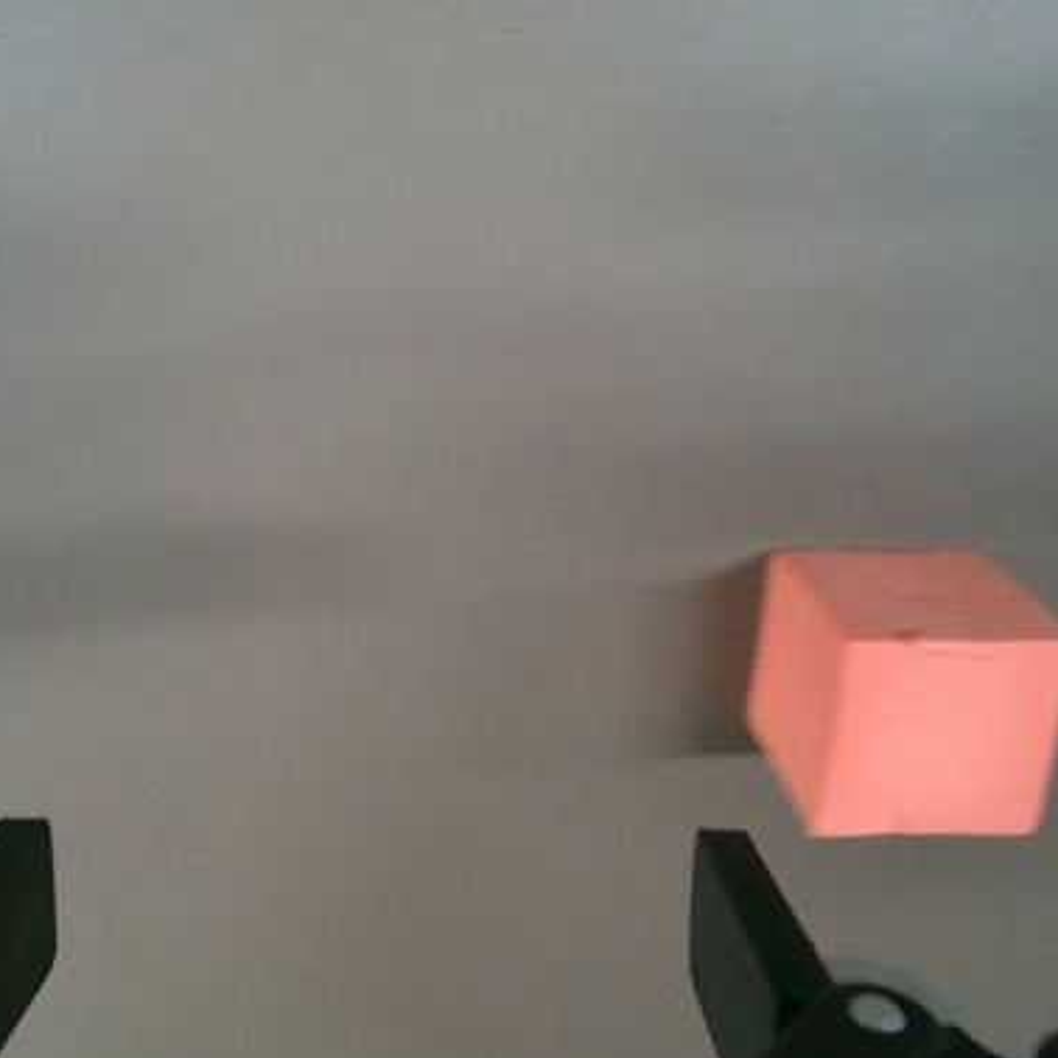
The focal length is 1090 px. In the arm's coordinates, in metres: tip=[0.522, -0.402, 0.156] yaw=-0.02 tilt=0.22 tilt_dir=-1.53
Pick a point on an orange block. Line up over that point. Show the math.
Orange block: pixel (911, 675)
Where the gripper would land: (398, 524)
Offset right in the picture ≈ 0.130 m
Offset up in the picture ≈ -0.022 m
Picture right, in the arm's axes = (cos(yaw), sin(yaw)) = (cos(-0.02), sin(-0.02)) = (1.000, -0.020)
Picture up, in the arm's axes = (-sin(yaw), cos(yaw)) = (0.020, 1.000)
Move = offset right × picture right + offset up × picture up = 0.130 × (1.000, -0.020) + (-0.022) × (0.020, 1.000) = (0.130, -0.025) m
Target = tip + move = (0.522, -0.402) + (0.130, -0.025) = (0.652, -0.427) m
Distance to move = √(0.130² + (-0.025)²) = 0.132 m
Lined up to begin with (within 0.02 m)? 0.132 ≥ 0.02, so no
